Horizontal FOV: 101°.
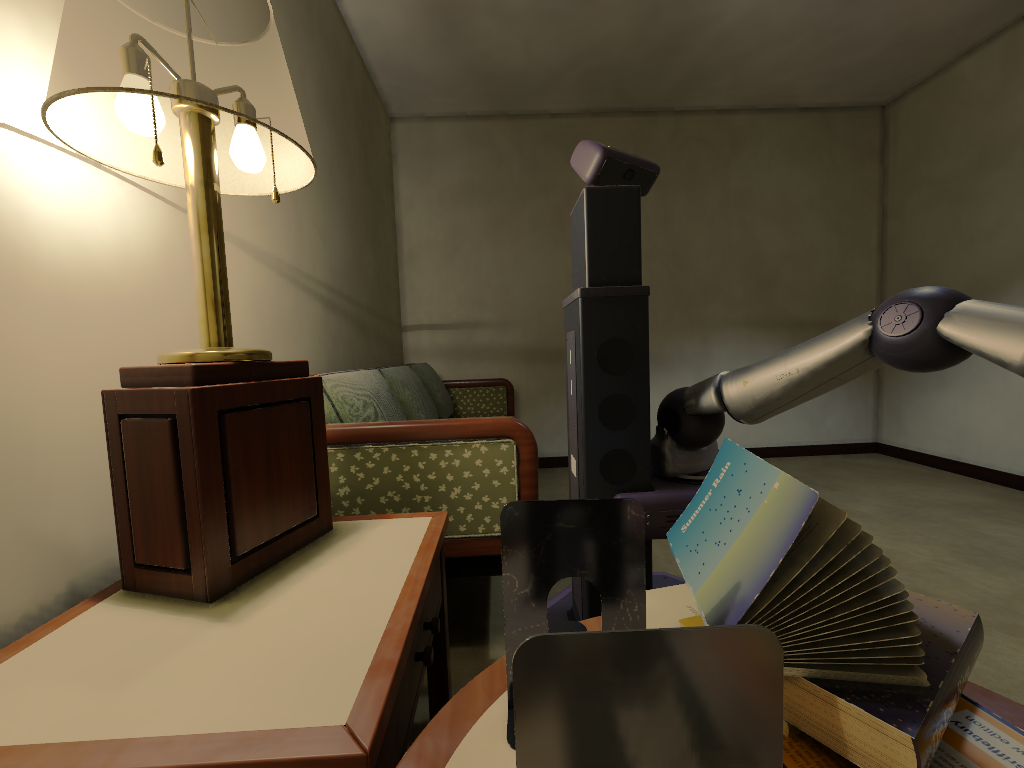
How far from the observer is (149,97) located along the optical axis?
0.61m

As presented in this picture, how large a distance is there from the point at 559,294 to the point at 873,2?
2032mm

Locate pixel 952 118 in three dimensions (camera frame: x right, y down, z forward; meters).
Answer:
(2.564, -1.545, 2.449)

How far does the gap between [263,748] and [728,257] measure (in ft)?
10.78

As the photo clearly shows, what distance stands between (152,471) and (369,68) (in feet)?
8.29

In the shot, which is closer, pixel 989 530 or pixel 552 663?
pixel 552 663

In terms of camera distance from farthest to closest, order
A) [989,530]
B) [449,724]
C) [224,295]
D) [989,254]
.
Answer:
[989,254], [989,530], [224,295], [449,724]

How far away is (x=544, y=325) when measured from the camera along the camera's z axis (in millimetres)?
2903

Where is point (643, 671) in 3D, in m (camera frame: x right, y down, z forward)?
(0.065, 0.141, 0.207)

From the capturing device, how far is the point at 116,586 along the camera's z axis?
26.01 inches

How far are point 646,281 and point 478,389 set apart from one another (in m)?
1.37

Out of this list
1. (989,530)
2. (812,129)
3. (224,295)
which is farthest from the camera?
(812,129)

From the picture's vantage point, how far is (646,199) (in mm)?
2862

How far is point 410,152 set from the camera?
2.80 meters

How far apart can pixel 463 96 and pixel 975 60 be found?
2.87 meters

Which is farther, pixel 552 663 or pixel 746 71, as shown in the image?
pixel 746 71

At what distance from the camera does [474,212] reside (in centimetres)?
283.6

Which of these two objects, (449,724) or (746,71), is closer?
(449,724)

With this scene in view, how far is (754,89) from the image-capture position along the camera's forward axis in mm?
2628

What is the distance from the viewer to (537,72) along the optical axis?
2.39m

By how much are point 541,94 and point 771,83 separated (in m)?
1.41

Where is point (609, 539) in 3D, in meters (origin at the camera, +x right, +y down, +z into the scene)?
(0.091, 0.145, 0.392)

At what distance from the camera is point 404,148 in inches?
109.98
